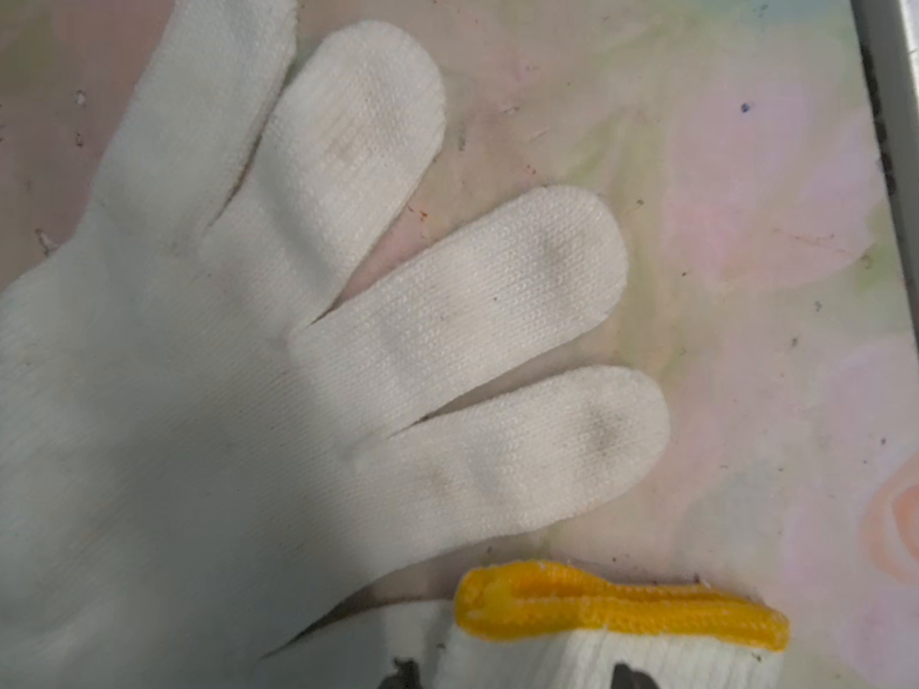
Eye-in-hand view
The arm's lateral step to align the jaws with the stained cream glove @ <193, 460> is 7 centimetres left.
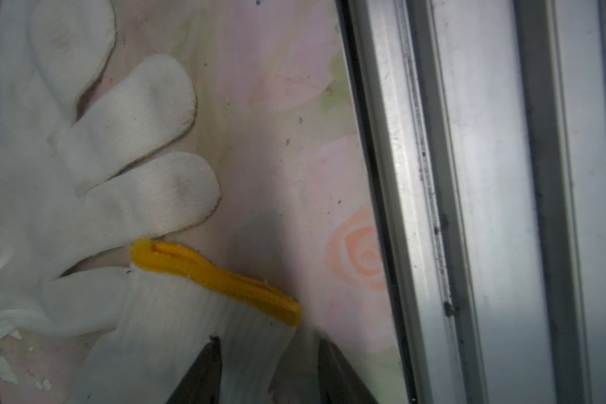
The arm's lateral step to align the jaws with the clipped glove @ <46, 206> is 11 centimetres left.
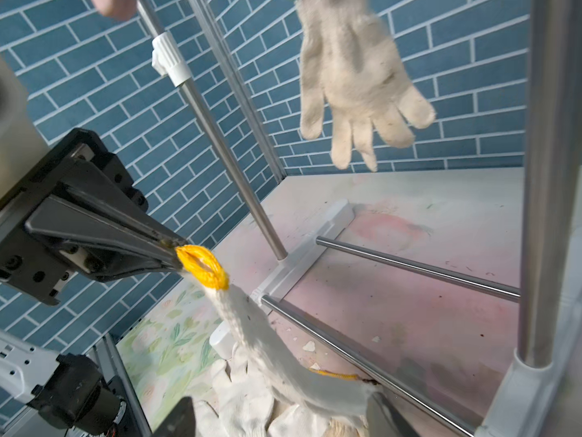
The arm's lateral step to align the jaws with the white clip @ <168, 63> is 14 centimetres left.
